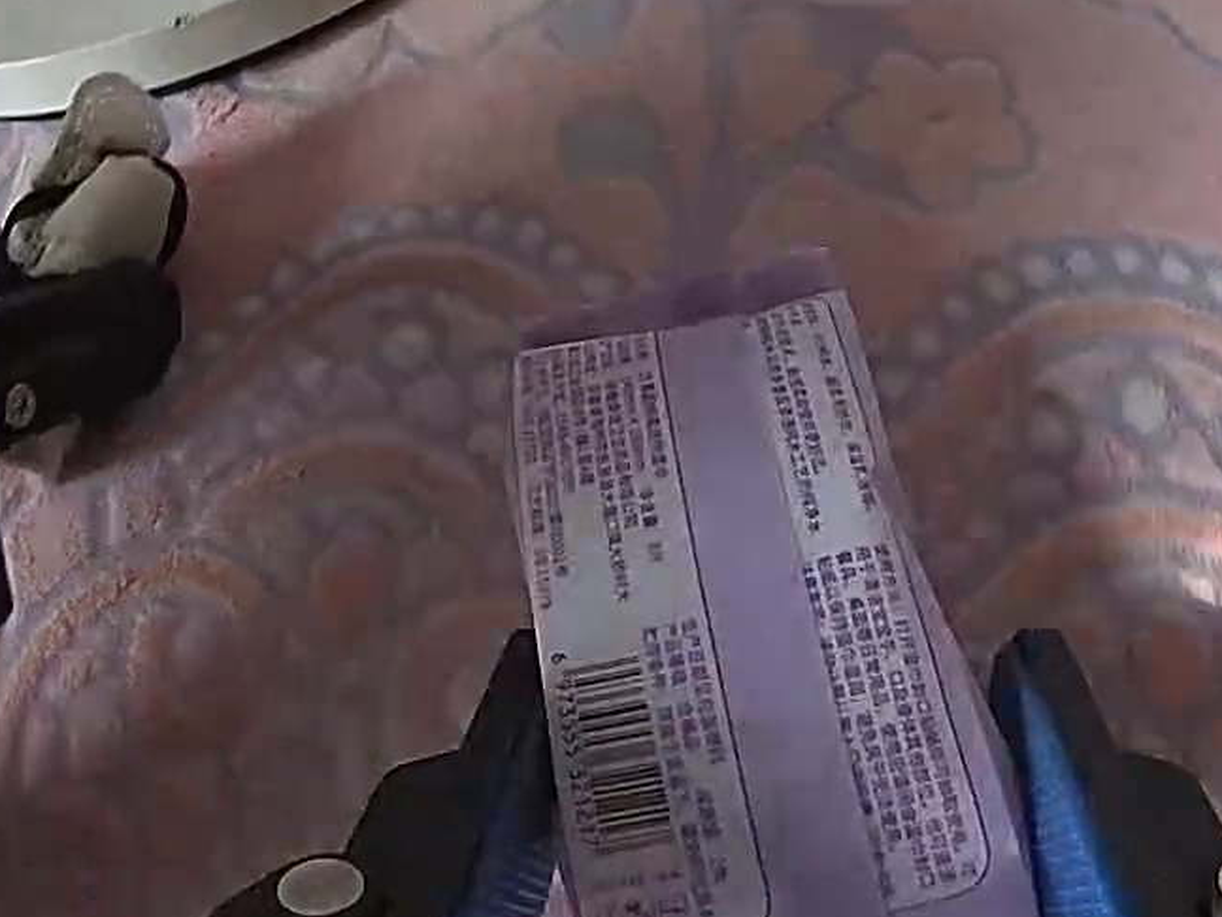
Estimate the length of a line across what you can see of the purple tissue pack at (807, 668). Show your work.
Physical span ~ 3.7 cm
Endpoints: (551, 735), (951, 632)
Apparent span = sqrt((951 - 551)**2 + (735 - 632)**2) = 413 px
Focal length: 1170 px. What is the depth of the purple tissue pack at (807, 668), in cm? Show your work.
Depth = focal length * physical span / apparent span = 1170 * 3.7 / 413 = 10.5 cm
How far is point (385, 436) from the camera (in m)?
0.148
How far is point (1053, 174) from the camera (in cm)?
17.0
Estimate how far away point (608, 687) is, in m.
0.101
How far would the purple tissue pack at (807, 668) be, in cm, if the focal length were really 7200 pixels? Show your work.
Depth = focal length * physical span / apparent span = 7200 * 3.7 / 413 = 64.5 cm
